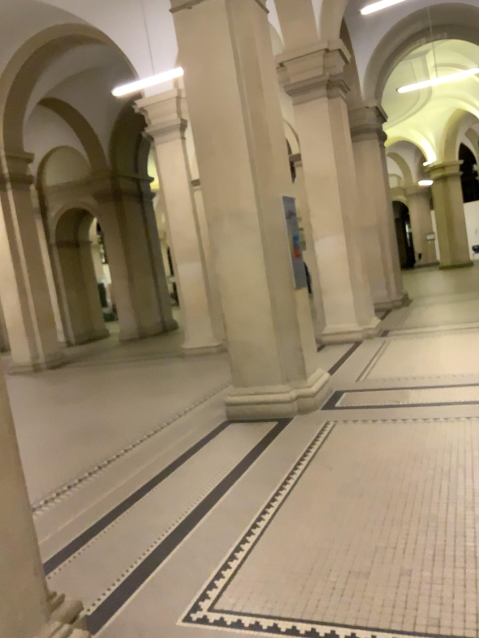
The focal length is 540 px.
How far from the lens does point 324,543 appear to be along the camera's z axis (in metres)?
2.70

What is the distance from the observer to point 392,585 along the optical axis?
2.28m

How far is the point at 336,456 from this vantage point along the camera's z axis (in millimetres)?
3828

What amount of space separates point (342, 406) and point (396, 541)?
7.82ft

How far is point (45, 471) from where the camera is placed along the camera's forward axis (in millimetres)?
4520

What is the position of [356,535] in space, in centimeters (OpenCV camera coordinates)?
(60, 114, 273)

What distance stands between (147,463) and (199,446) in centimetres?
48

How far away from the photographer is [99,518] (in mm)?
3410

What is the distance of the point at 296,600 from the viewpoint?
227 cm

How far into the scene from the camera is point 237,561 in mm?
2654

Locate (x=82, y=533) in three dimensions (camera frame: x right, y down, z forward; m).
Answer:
(-0.93, 1.32, 3.20)

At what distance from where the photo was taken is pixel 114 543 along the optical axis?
304 cm

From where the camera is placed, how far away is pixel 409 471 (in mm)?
3400

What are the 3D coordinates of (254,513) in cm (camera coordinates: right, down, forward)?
(9, 118, 314)

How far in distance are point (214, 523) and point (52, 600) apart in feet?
3.79
